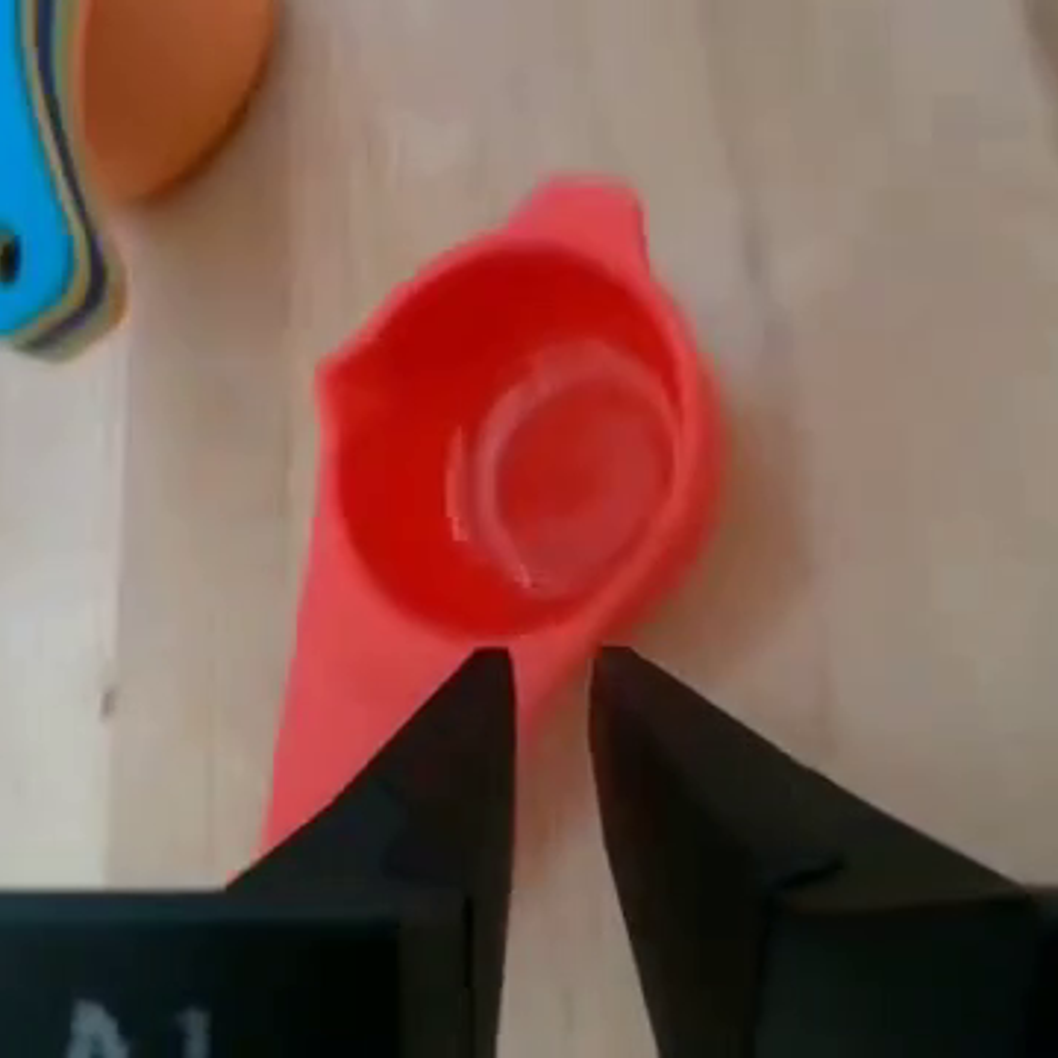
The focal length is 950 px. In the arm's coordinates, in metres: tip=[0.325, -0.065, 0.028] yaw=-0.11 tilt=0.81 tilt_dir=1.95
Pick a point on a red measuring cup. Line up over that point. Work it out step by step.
Red measuring cup: pixel (524, 468)
Where the gripper would land: (656, 745)
Error right in the picture ≈ -0.017 m
Error up in the picture ≈ 0.045 m
Picture right, in the arm's axes = (cos(yaw), sin(yaw)) = (cos(-0.11), sin(-0.11)) = (0.994, -0.110)
Picture up, in the arm's axes = (-sin(yaw), cos(yaw)) = (0.110, 0.994)
Move = error right × picture right + error up × picture up = -0.017 × (0.994, -0.110) + 0.045 × (0.110, 0.994) = (-0.012, 0.047) m
New position = tip + move = (0.325, -0.065) + (-0.012, 0.047) = (0.313, -0.018) m
Length of the move = √((-0.012)² + 0.047²) = 0.049 m
Already lined up (within 0.02 m)? 0.049 ≥ 0.02, so no
